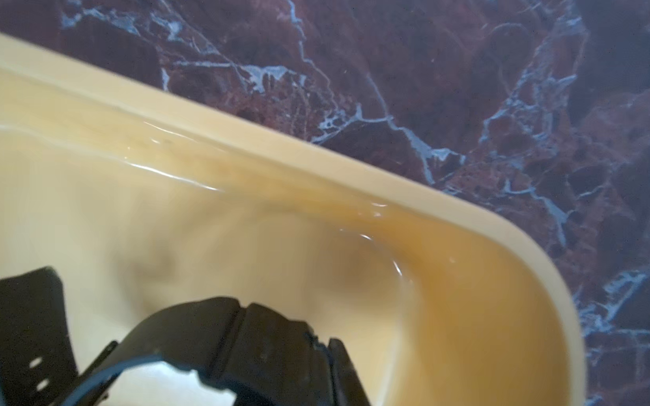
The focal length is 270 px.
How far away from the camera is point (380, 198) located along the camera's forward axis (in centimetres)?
6.4

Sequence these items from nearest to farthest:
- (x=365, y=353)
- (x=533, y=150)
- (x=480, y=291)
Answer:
1. (x=480, y=291)
2. (x=365, y=353)
3. (x=533, y=150)

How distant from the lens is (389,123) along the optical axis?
134 mm

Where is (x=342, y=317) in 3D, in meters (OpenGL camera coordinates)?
(0.008, -0.051, -0.129)

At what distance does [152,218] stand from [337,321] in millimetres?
93

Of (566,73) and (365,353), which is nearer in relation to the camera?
(365,353)

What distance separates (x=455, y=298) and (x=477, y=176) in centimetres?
6.6

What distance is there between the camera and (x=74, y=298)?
9.9 cm

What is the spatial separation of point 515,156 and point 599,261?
8.2 centimetres

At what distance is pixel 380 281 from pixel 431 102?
86mm

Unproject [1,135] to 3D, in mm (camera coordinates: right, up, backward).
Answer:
(-122, 24, -88)

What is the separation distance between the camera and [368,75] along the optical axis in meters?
0.130

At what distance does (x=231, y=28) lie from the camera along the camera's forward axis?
112 mm

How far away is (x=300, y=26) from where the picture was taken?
0.120 m

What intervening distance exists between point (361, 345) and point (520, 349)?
6.4cm

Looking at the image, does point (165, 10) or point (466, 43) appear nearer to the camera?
point (165, 10)

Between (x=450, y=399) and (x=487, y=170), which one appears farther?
(x=487, y=170)

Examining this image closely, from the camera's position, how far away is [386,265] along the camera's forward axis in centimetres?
13.1

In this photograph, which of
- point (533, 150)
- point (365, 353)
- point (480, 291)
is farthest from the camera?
point (533, 150)

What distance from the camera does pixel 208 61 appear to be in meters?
0.111

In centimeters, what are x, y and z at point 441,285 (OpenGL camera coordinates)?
(4.9, -3.3, -11.9)

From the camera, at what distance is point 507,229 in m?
0.072

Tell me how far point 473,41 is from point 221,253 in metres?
0.157
